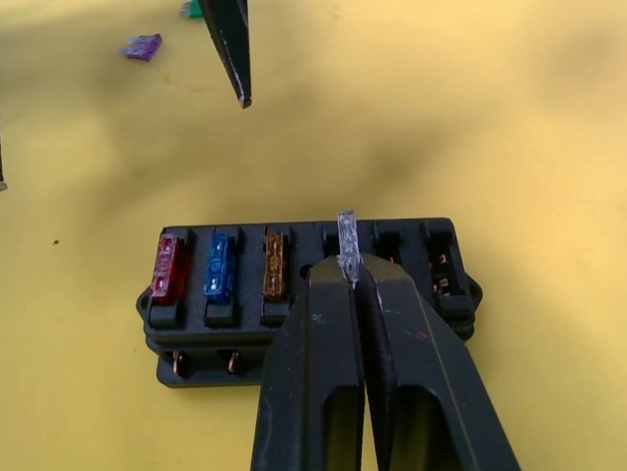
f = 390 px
The estimated depth of the purple fuse at x=144, y=45 from the camera is 208 mm.
In camera coordinates, pixel x=348, y=267 has a depth of 97 mm.
The 3D distance between pixel x=144, y=205 and the purple fuse at x=144, y=45 comes to 105 mm.
Seen from the camera, pixel x=144, y=205 lies at a depth of 160 mm.
The real-world distance between pixel x=477, y=375 and pixel x=462, y=276 is approximately 54 mm.
The camera sees pixel x=590, y=269 at a depth of 137 mm.
Measured in 3D, the distance from pixel x=265, y=244 to pixel x=348, y=267 is 30 mm.
Pixel x=234, y=206 is at a depth of 157 mm.
